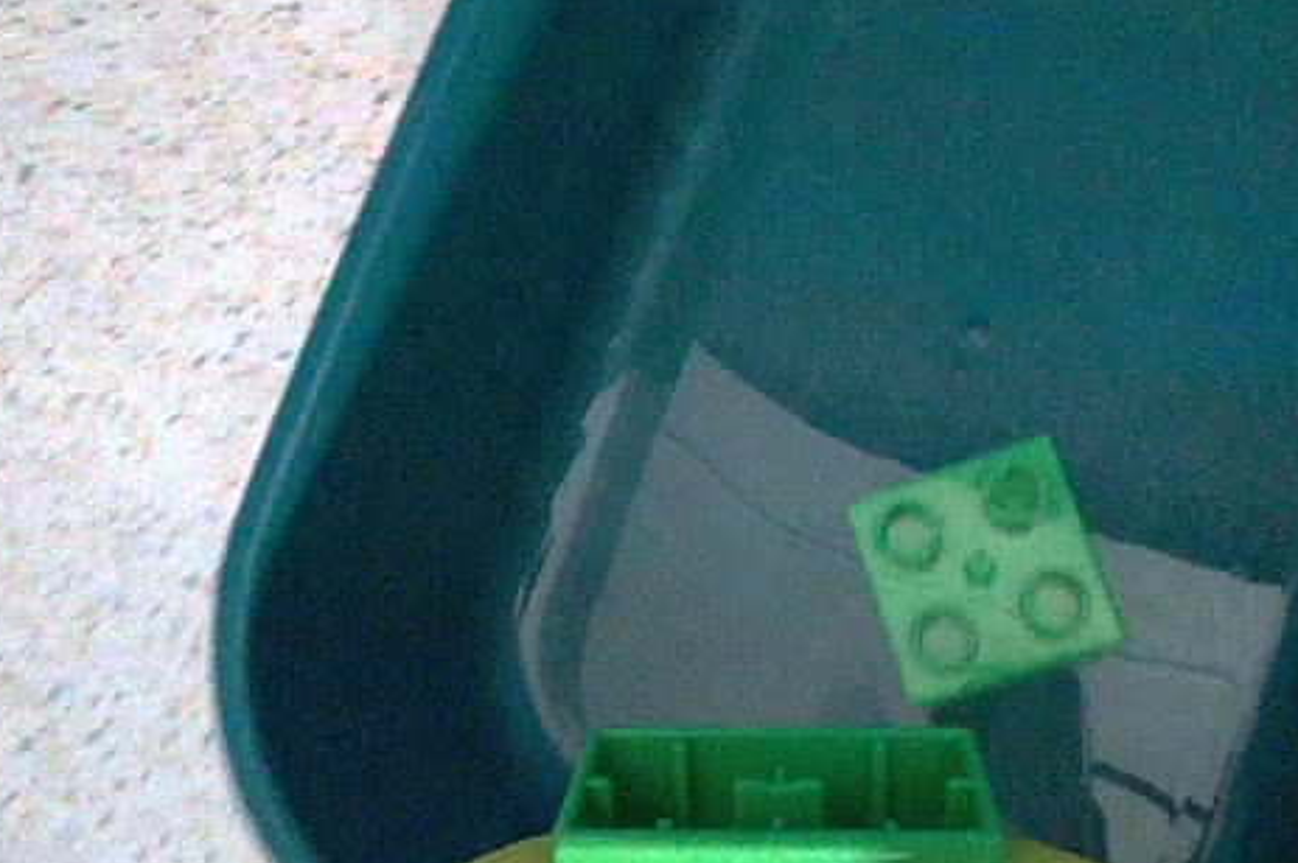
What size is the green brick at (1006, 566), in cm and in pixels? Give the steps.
Real size ≈ 3.1 cm
Edge pixels: (878, 609), (1088, 539)
Size in the image = sqrt((1088 - 878)^2 + (609 - 539)^2) = 221 px
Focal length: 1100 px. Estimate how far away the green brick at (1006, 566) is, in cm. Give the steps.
Distance from the camera = focal length * real size / size in the image = 1100 * 3.1 / 221 = 15.4 cm
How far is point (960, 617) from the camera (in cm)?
15.5
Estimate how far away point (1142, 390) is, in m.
0.194
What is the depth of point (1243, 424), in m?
0.189
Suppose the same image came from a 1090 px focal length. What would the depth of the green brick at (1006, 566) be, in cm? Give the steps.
Distance from the camera = focal length * real size / size in the image = 1090 * 3.1 / 221 = 15.3 cm
